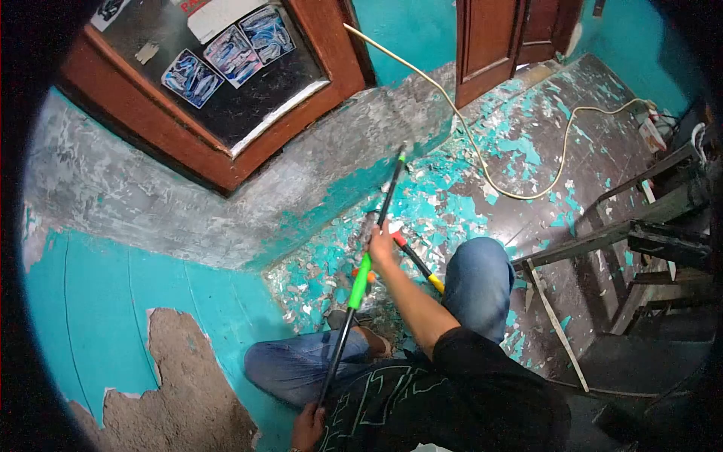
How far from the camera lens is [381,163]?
0.817m

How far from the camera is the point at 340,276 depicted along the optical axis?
0.878 m

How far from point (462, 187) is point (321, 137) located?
0.597 metres

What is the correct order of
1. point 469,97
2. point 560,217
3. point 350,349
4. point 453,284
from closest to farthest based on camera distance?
point 453,284 → point 350,349 → point 560,217 → point 469,97

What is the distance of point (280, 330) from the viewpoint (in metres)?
0.768

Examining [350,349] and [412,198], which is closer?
[350,349]

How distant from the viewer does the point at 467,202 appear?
861 millimetres

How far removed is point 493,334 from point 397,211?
626mm

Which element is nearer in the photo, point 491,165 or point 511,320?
point 511,320

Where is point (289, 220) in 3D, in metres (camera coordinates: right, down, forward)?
(-0.286, -0.026, 0.752)

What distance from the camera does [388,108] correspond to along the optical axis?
59.3 centimetres

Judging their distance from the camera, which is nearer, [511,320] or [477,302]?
[477,302]

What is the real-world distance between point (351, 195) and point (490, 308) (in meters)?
0.657

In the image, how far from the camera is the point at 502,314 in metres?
0.354

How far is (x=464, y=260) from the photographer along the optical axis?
36.6 cm

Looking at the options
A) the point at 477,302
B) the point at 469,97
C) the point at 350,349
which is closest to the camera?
the point at 477,302

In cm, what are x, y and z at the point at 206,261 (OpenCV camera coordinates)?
(-54.6, 11.1, 60.8)

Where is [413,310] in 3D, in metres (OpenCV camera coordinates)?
(0.079, 0.163, 0.431)

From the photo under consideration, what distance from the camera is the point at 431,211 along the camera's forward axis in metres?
0.877

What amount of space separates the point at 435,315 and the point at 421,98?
60.2cm

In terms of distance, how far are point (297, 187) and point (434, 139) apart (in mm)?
584

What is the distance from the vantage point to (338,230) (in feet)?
3.063

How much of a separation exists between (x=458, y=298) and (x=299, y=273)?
70.6 cm
